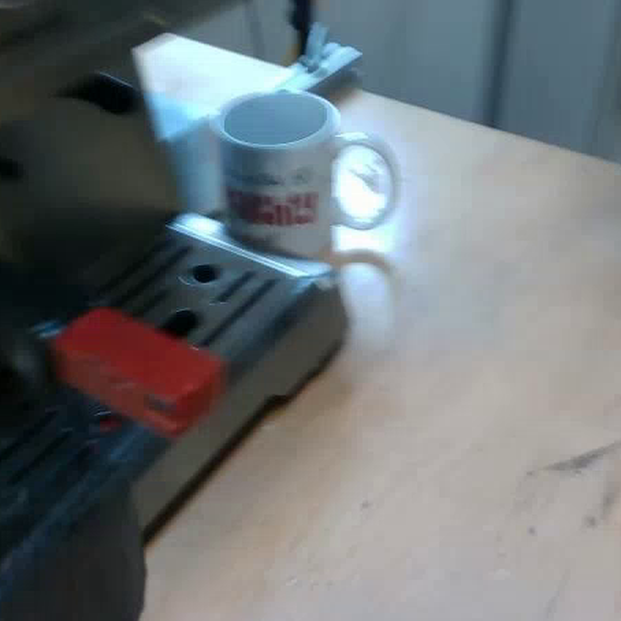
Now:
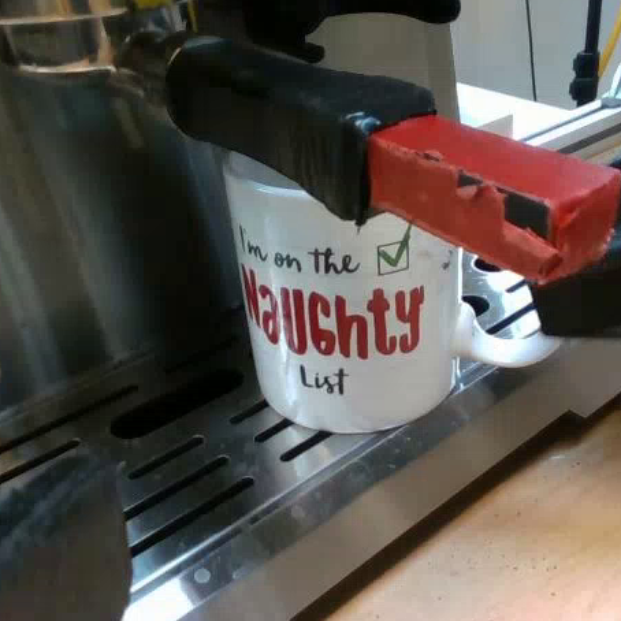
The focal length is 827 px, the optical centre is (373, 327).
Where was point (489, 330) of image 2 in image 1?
[203, 342]
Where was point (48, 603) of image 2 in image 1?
on the gripper
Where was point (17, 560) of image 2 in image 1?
on the gripper
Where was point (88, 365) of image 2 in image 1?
out of view
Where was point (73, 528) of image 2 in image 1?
on the gripper
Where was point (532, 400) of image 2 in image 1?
[239, 397]
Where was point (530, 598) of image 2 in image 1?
[250, 550]
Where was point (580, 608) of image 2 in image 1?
[286, 549]
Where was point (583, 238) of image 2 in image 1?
[197, 410]
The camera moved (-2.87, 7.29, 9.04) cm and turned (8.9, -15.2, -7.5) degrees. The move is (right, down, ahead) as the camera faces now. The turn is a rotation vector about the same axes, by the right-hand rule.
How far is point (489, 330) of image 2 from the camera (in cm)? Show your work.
Same point in image 1: (203, 342)
Lens distortion: small
Without the rotation = (203, 342) rotated by (-8.9, 15.2, 7.5) degrees = (415, 463)
Parallax in y = 463 - 330 = 133 px
Pixels from centre = 463 - 327 = 136 px
Depth = (focal length * move down - pixels from centre * move ahead) / parallax = (827 * 7.29 - 136 * 9.04) / 133 = (6028.83 - 1229.44) / 133 = 4799.39 / 133 = 36.1 cm
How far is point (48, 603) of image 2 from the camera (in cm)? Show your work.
Same point in image 1: it moves with the camera, so can't triangulate
Estimated depth ~ 9.8 cm
